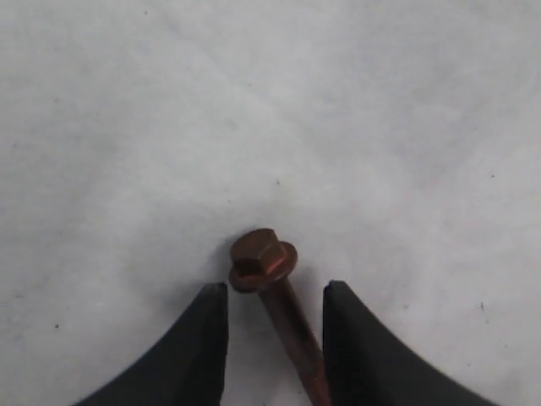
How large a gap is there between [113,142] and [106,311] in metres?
0.047

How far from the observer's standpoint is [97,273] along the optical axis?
11.2cm

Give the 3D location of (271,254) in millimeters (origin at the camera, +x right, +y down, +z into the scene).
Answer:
(-1, 18, 111)

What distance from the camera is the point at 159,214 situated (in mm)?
112

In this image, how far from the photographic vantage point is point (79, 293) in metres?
0.112

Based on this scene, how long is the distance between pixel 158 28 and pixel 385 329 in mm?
88

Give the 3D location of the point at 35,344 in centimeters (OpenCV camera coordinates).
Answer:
(-6.5, 4.3, 11.3)

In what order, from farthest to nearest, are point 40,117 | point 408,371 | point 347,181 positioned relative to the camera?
point 347,181, point 40,117, point 408,371

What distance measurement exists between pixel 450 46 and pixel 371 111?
3.0 cm

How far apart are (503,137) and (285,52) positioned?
2.96 inches

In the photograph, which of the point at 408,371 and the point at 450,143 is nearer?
the point at 408,371

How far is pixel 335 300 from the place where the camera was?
0.335 ft

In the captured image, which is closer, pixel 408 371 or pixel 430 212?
pixel 408 371

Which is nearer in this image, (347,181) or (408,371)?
(408,371)

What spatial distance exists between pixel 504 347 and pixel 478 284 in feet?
0.096

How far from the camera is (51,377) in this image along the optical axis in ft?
0.382

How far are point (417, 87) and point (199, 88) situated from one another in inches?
2.46

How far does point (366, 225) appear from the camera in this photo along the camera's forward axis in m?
0.126

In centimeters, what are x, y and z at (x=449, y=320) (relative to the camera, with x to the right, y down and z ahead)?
(5.9, 4.6, 14.0)

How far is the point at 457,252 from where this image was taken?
0.135 m

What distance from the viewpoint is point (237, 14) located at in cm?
10.5

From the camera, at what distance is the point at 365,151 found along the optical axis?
0.121 metres

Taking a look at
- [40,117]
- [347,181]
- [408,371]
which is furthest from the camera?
[347,181]
